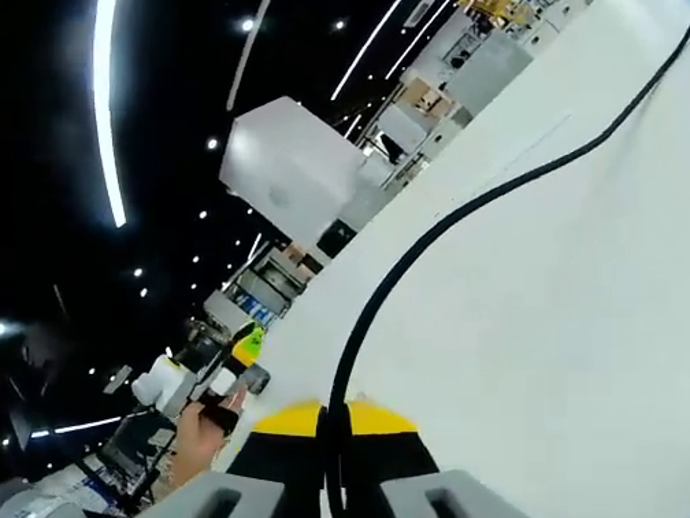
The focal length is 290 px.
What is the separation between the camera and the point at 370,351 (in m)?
0.312

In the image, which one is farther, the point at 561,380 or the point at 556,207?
the point at 556,207

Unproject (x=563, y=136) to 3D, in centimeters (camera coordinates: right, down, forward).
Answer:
(23.6, -13.1, 22.4)

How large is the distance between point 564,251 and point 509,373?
8.7 centimetres

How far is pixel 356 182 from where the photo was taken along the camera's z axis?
124.97 inches

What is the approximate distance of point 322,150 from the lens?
318.3 cm

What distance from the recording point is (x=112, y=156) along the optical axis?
1.534 m

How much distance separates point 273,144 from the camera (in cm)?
286.9

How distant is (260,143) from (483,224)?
3054 mm

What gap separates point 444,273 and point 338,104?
16.868ft

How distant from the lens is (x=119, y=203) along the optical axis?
6.337 feet

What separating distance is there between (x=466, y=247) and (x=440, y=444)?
0.208 m

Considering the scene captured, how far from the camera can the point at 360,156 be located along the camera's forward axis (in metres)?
3.450

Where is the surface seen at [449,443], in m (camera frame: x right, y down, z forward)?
(0.059, 0.100, 0.128)

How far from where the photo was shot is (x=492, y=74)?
1.001 meters

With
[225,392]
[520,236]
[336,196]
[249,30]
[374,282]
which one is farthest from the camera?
[336,196]

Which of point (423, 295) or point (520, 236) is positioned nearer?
point (520, 236)
